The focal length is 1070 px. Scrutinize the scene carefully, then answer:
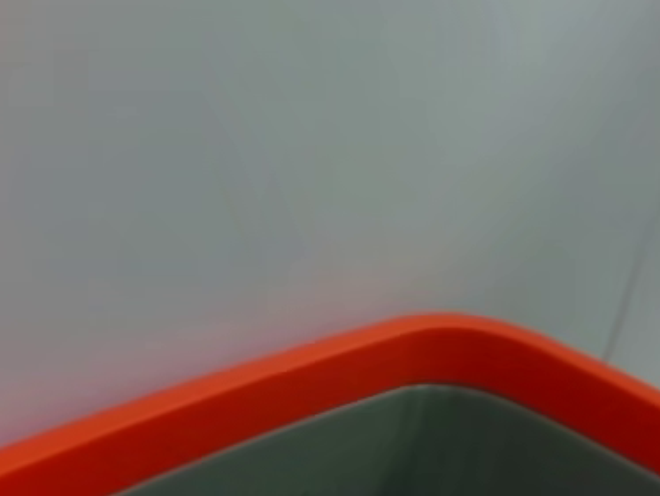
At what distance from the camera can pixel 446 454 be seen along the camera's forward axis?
14.95 inches

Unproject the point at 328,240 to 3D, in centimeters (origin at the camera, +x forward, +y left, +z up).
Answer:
(33.8, 0.1, 0.3)

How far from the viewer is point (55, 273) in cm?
26.5

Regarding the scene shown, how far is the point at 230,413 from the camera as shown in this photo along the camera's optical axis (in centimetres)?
31.1

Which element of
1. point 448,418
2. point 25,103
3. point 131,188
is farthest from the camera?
point 448,418

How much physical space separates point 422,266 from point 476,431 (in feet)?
0.197

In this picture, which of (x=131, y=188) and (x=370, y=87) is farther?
(x=370, y=87)

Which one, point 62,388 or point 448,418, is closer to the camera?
point 62,388

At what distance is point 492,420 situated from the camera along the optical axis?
37.2 centimetres

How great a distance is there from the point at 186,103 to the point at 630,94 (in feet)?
0.765

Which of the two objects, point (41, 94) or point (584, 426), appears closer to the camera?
point (41, 94)

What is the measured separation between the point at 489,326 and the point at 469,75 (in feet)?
0.279

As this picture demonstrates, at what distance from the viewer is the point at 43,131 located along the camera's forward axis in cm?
24.6

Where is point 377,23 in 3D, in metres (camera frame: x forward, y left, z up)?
(0.313, -0.014, 0.065)

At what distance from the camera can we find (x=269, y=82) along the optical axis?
29.1 cm

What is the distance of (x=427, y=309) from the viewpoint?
39.9 cm

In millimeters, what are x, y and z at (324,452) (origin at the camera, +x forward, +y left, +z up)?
(350, 2, -66)

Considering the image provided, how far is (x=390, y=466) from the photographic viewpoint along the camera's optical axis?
0.377 m

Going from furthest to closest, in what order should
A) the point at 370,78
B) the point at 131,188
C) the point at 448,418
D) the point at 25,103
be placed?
the point at 448,418
the point at 370,78
the point at 131,188
the point at 25,103

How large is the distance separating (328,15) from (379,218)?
80 millimetres

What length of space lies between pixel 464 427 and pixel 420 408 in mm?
18

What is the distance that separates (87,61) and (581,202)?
26.1 centimetres

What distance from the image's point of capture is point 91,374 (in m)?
0.289
